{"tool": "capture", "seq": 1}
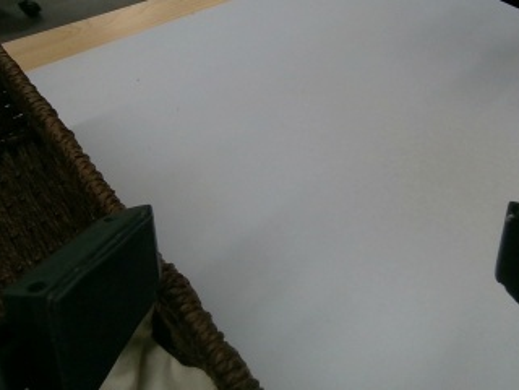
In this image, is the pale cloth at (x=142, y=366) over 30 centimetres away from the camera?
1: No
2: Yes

1

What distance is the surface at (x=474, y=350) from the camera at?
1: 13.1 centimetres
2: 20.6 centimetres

2

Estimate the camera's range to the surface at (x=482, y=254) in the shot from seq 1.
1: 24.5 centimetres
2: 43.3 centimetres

1

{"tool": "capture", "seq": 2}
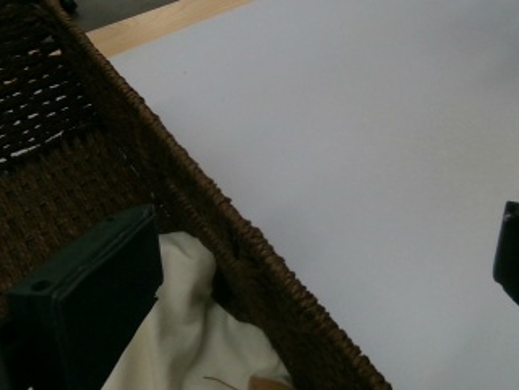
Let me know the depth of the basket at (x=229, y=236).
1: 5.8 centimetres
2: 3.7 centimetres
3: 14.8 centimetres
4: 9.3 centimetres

3

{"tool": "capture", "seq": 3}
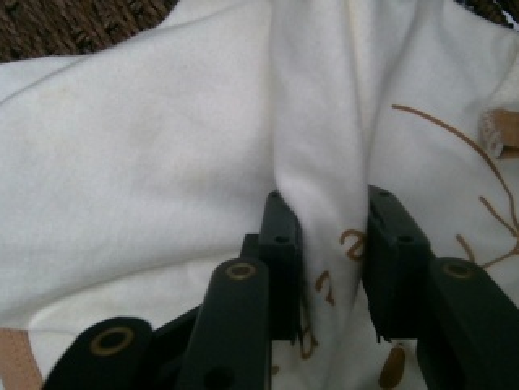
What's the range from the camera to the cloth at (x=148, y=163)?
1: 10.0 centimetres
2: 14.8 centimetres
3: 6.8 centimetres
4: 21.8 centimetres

1

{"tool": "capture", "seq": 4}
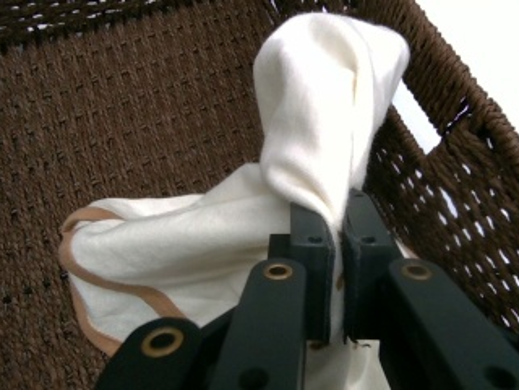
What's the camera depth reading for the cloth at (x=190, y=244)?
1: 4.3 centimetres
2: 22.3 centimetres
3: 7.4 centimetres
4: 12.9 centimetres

4

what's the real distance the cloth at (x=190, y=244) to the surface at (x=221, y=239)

1.5 centimetres

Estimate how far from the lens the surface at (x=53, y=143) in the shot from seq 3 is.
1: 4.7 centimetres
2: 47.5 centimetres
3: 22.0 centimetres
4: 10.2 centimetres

4

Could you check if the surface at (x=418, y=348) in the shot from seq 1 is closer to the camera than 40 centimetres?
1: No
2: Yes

2

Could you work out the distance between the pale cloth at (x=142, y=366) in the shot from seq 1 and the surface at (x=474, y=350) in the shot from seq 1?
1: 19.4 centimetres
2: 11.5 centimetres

1

